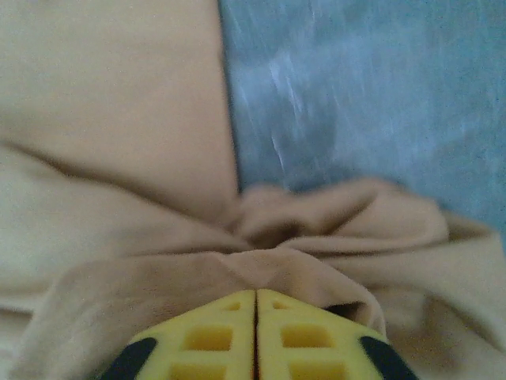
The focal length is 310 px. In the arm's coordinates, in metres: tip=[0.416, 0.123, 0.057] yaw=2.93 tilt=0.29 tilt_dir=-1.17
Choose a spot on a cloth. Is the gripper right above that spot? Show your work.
Cloth: pixel (129, 229)
Where the gripper would land: (262, 286)
Gap right in the image ≈ -0.052 m
Gap up in the image ≈ 0.013 m
Image right, in the arm's axes = (cos(yaw), sin(yaw)) = (cos(2.93), sin(2.93)) = (-0.978, 0.210)
Image up, in the arm's axes = (-sin(yaw), cos(yaw)) = (-0.210, -0.978)
Move = gap right × image right + gap up × image up = -0.052 × (-0.978, 0.210) + 0.013 × (-0.210, -0.978) = (0.048, -0.024) m
Goal = tip + move = (0.416, 0.123) + (0.048, -0.024) = (0.464, 0.099) m
Distance to move = √(0.048² + (-0.024)²) = 0.054 m
Lined up (within 0.02 m)? 0.054 ≥ 0.02, so no
